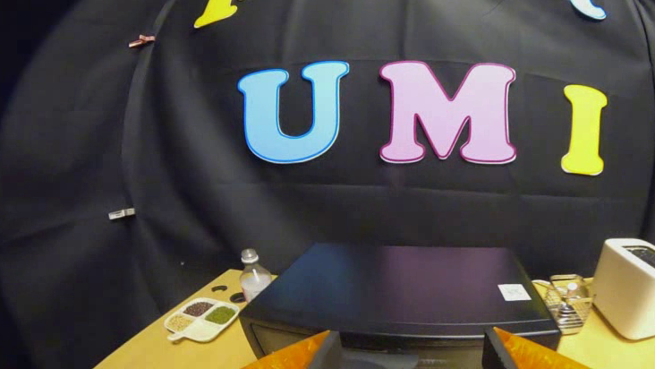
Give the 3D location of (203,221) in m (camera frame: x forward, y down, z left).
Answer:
(0.837, 0.114, 0.387)

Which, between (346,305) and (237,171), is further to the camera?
(237,171)

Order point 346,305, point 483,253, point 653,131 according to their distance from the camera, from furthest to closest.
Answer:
1. point 653,131
2. point 483,253
3. point 346,305

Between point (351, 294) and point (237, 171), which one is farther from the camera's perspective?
point (237, 171)

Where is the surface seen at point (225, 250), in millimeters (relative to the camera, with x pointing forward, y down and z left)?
(845, 214, 325)

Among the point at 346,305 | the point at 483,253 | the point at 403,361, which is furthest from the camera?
the point at 483,253

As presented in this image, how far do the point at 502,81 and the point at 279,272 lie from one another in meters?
0.874

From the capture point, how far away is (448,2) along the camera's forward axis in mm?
656

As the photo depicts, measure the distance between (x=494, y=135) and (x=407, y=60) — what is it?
1.078 feet

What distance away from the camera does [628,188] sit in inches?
21.68

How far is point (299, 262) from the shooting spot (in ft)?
1.302

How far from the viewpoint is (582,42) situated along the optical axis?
55.5cm

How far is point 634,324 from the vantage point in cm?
21.8

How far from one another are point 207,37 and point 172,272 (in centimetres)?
87.2

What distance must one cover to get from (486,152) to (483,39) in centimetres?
38.5

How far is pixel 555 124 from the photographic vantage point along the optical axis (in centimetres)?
61.2

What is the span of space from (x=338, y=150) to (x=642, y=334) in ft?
2.731

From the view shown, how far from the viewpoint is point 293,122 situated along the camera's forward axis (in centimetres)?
78.4

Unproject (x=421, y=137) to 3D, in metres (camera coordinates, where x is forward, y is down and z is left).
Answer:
(0.714, -0.142, -0.234)

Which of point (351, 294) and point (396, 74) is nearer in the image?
point (351, 294)

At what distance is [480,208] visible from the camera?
0.681 meters

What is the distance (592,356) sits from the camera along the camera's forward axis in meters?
0.235

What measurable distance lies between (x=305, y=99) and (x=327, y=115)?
0.085 m
